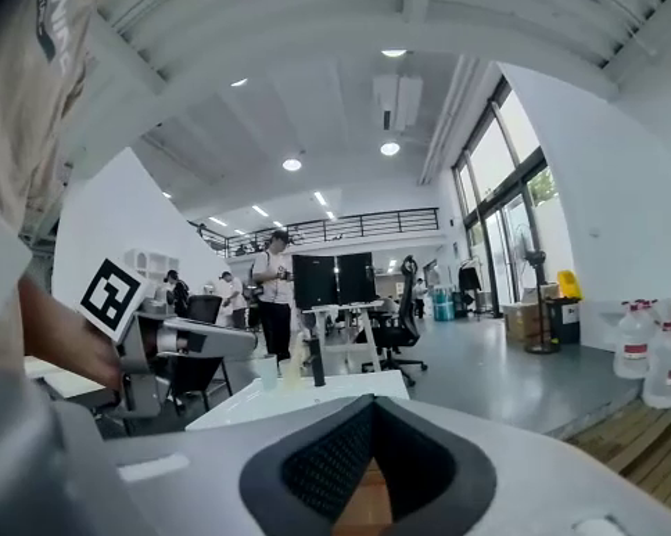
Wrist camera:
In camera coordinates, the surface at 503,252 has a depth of 121.9 inches.
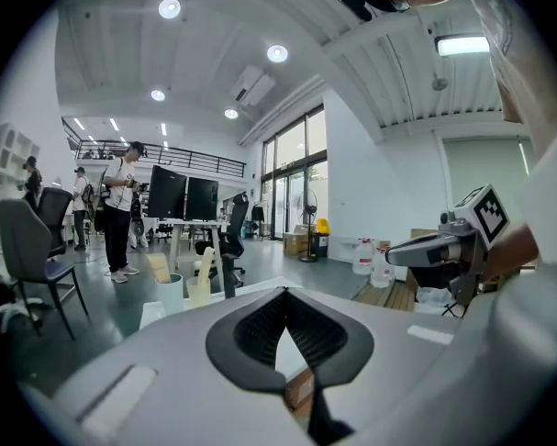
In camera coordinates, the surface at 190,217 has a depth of 50.1 inches.
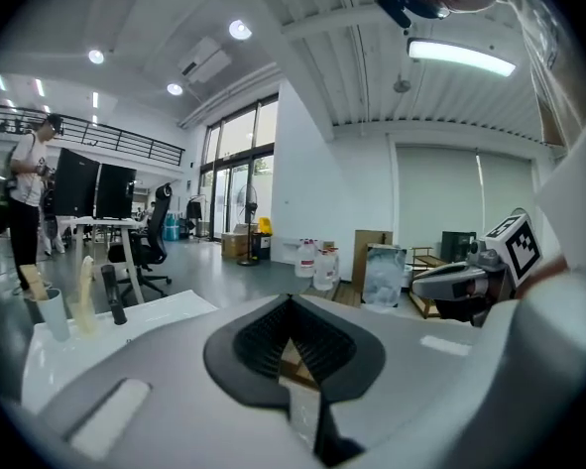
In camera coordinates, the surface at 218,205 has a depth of 152.4 inches.
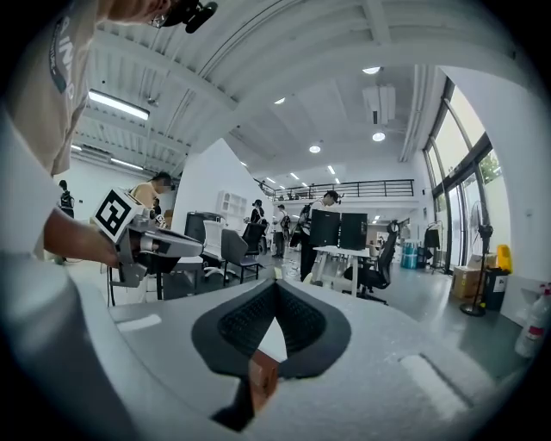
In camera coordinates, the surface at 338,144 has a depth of 203.2 inches.
